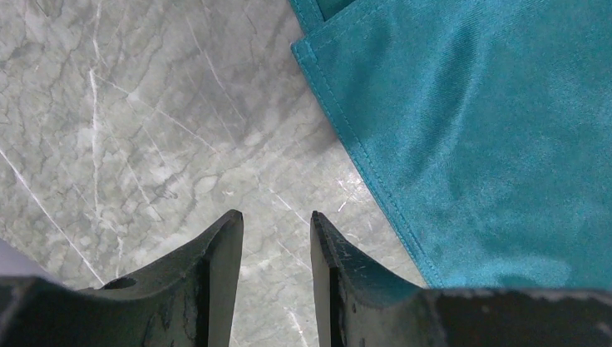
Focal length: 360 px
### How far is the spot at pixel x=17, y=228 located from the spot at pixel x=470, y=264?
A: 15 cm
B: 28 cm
B

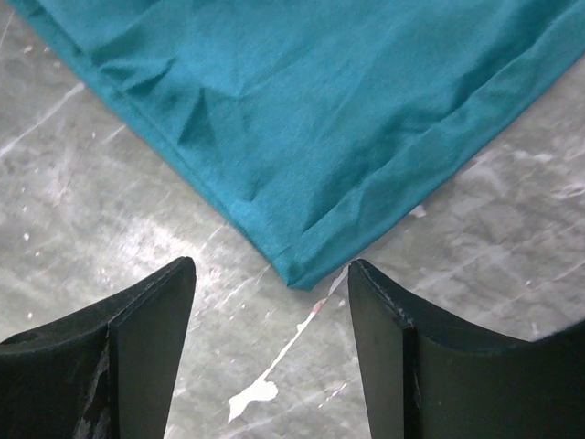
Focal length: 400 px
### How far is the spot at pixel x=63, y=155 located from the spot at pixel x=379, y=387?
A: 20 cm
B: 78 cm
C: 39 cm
A

